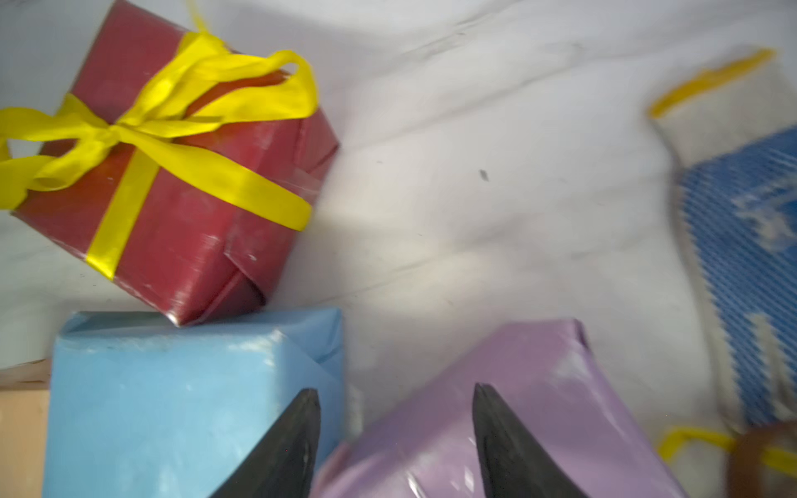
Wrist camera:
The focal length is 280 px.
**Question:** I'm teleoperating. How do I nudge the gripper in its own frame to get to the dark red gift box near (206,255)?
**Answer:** 9.3 centimetres to the left / 2.2 centimetres up / 5.6 centimetres forward.

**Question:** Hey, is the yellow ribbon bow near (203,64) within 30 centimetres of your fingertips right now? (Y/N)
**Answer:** Y.

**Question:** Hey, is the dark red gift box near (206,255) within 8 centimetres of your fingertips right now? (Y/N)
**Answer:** N.

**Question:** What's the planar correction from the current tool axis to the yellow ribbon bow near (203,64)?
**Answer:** 9.6 centimetres to the left / 10.0 centimetres up.

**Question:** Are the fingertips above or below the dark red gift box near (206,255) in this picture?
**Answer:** Below.

